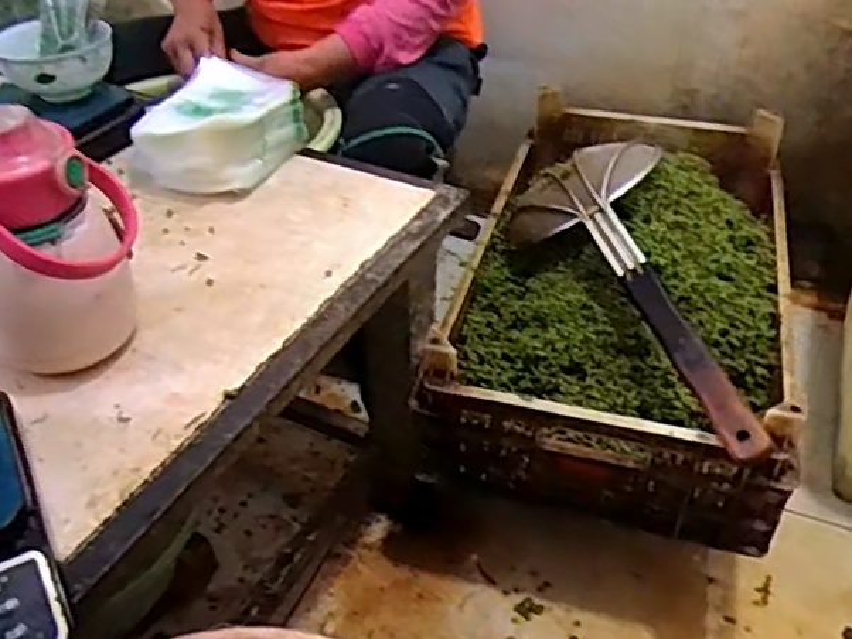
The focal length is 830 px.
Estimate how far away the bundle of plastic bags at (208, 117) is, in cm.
86.4
